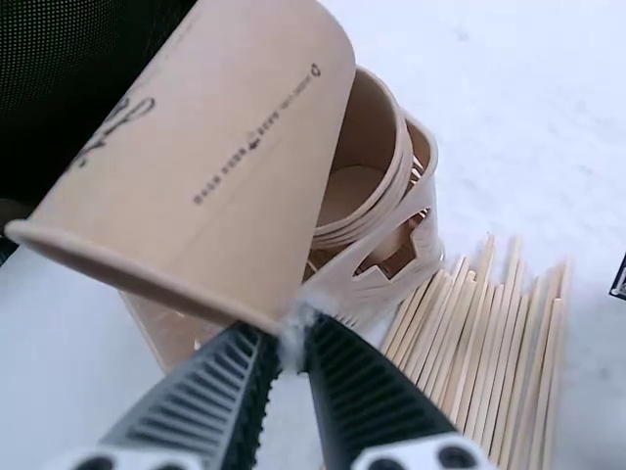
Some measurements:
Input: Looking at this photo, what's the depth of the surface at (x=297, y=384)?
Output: 329mm
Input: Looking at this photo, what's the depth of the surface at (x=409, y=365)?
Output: 310mm
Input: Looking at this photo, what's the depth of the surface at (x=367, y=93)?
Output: 190mm
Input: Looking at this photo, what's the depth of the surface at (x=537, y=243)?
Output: 312mm
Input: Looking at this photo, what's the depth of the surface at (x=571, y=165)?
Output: 320mm
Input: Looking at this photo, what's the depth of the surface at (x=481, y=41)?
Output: 368mm
